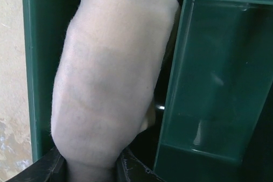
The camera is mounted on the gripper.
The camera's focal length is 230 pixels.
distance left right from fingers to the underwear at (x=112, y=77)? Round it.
1 centimeter right
